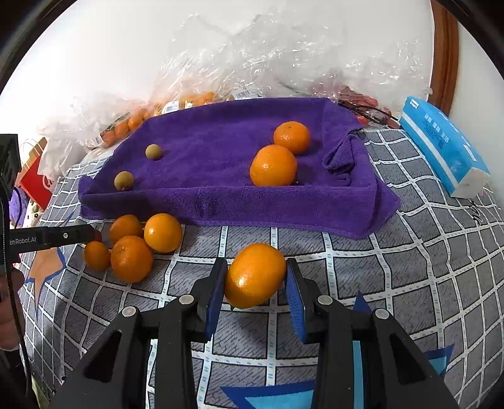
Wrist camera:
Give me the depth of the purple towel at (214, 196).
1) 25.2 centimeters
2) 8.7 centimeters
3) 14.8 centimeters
3
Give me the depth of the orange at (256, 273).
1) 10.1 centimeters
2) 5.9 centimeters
1
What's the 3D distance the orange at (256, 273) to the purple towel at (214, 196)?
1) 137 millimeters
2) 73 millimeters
2
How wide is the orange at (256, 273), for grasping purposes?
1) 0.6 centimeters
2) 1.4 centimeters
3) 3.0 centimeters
3
